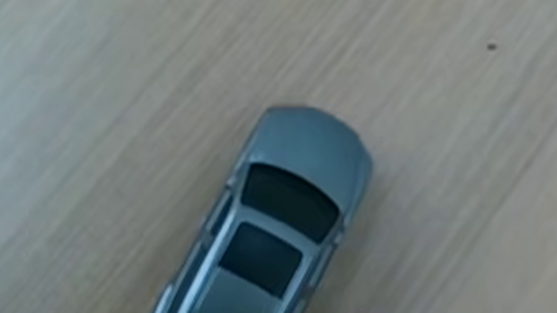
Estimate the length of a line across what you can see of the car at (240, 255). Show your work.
True size: about 2.4 cm
Opposite edges: (199, 234), (312, 292)
Size in the image = sqrt((312 - 199)^2 + (292 - 234)^2) = 127 px
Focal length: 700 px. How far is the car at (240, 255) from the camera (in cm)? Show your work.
Distance from the camera = focal length * true size / size in the image = 700 * 2.4 / 127 = 13.2 cm
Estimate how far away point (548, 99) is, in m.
0.163
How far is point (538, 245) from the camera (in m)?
0.155
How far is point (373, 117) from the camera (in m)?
0.159
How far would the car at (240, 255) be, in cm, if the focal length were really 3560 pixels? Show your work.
Distance from the camera = focal length * true size / size in the image = 3560 * 2.4 / 127 = 67.3 cm
